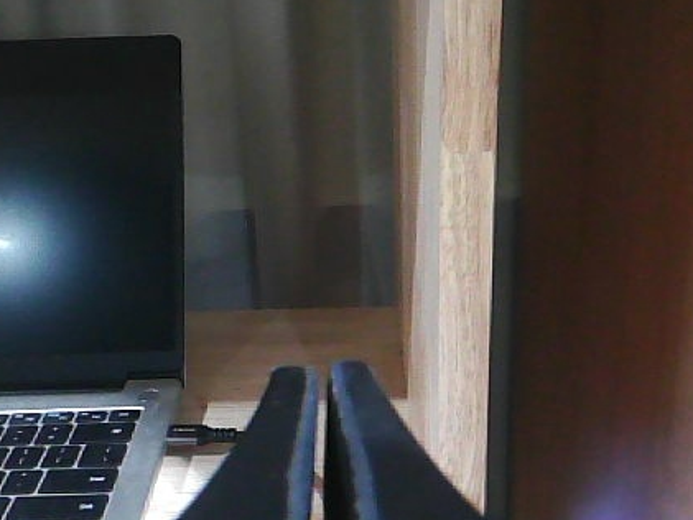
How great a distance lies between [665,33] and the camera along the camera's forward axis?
17.64 inches

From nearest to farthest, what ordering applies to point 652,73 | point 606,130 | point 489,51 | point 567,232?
point 489,51 → point 652,73 → point 606,130 → point 567,232

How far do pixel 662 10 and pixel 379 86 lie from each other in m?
0.234

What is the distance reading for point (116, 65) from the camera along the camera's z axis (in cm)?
50.8

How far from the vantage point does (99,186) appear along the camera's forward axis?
0.503 m

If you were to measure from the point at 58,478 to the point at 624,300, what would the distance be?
33.6 centimetres

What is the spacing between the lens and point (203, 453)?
17.42 inches

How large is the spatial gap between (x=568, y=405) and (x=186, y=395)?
1.044ft

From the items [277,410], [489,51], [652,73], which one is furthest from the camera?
[652,73]

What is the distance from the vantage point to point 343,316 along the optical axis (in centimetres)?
59.8

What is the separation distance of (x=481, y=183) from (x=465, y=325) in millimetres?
50

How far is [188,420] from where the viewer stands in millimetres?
475

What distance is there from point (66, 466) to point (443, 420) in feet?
0.721

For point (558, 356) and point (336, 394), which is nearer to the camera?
point (336, 394)

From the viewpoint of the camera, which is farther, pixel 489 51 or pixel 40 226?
pixel 40 226

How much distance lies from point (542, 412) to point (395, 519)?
660mm

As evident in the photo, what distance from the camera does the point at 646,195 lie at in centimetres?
48.0

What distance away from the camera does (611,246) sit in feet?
1.768

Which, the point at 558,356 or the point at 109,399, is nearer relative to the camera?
the point at 109,399

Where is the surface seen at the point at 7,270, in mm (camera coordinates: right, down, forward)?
(-210, 7, 502)

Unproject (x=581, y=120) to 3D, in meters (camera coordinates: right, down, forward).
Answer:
(0.170, -0.101, 0.591)

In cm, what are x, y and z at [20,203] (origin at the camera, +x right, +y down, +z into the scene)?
(-20.3, -3.5, 50.3)

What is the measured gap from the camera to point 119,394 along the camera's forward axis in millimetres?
479
